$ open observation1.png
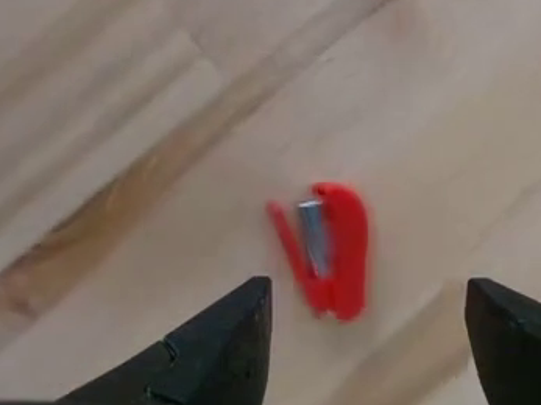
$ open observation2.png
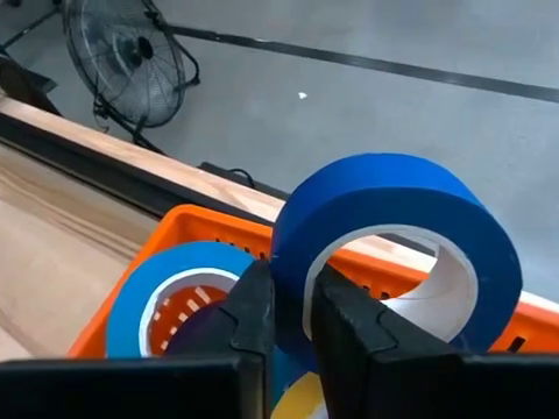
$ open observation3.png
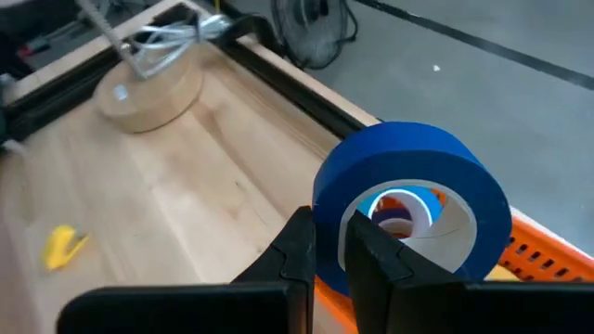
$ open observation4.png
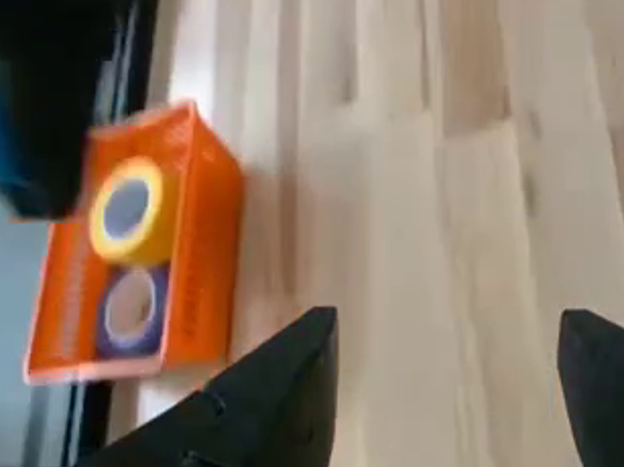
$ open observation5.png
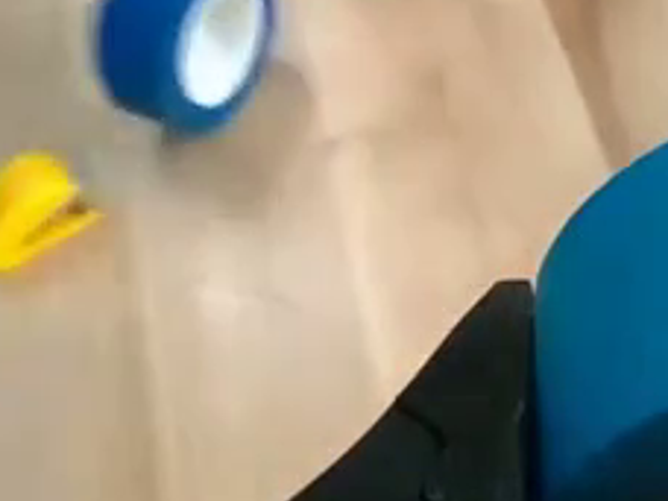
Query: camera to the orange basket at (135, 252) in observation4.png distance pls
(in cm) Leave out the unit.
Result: 38.2
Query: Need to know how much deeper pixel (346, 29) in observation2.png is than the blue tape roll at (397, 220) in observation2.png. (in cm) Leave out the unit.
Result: 172.2
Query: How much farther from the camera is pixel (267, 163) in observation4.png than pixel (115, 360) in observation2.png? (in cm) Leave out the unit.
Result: 38.4
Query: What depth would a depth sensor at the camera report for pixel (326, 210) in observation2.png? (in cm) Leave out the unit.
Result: 8.7
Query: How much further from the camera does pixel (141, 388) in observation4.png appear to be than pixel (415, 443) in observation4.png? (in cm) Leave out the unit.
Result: 11.6
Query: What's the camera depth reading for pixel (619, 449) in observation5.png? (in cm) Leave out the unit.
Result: 6.0
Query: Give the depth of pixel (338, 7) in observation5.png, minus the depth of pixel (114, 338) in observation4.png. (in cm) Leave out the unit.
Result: -6.2
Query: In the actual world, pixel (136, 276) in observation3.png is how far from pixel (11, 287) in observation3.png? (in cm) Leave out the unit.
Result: 13.9
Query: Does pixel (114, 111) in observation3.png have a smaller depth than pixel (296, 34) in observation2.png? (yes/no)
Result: yes
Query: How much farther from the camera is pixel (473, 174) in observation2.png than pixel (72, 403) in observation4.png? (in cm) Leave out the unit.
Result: 78.8
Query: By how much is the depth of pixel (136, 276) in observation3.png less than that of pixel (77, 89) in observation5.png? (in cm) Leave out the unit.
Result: 7.1
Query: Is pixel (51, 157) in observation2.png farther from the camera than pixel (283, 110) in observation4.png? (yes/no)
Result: no
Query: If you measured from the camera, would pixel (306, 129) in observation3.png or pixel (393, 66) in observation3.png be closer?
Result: pixel (306, 129) in observation3.png
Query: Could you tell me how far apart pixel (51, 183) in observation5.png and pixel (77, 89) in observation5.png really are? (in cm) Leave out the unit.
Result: 5.8
